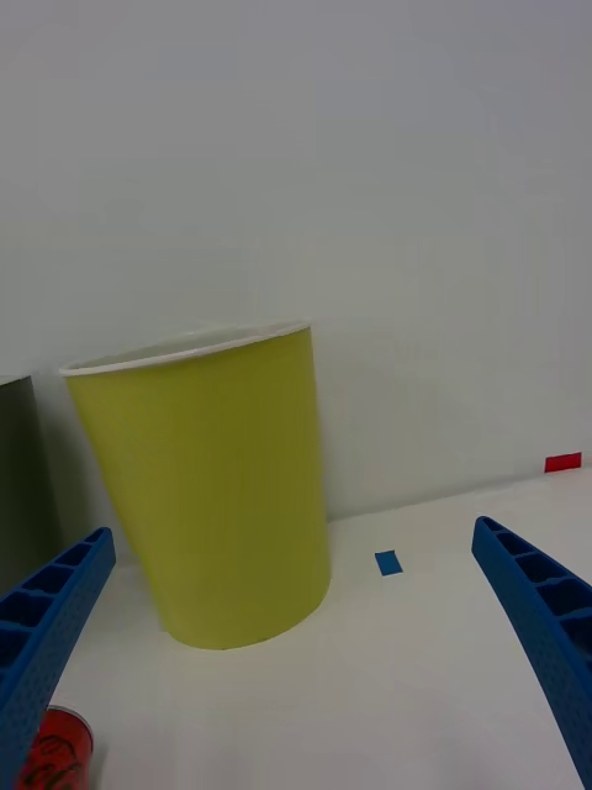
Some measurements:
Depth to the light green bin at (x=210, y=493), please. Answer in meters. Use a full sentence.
The camera is separated from the light green bin at (x=210, y=493) by 0.338 m.
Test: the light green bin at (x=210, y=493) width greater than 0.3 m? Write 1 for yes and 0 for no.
0
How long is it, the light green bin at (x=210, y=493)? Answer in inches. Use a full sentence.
Tip to tip, the light green bin at (x=210, y=493) measures about 11.0 in.
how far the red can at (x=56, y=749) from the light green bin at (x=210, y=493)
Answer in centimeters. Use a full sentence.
The distance separating the red can at (x=56, y=749) and the light green bin at (x=210, y=493) is roughly 16.0 cm.
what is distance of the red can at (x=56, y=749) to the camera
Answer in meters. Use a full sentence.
The z-distance from the camera to the red can at (x=56, y=749) is 0.252 m.
